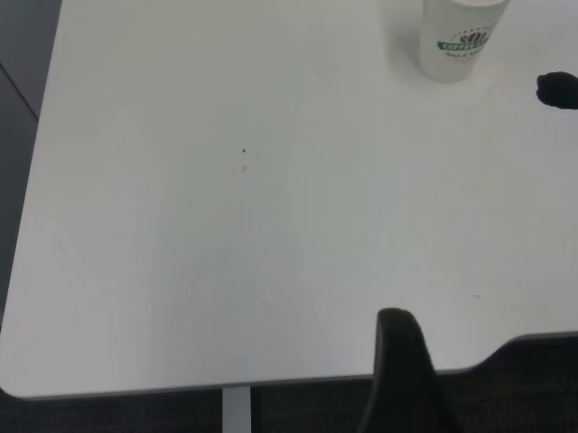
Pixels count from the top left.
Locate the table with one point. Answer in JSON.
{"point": [254, 234]}

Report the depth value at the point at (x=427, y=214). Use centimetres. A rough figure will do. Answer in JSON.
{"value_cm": 54}

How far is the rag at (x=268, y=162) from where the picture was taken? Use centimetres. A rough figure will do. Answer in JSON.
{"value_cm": null}

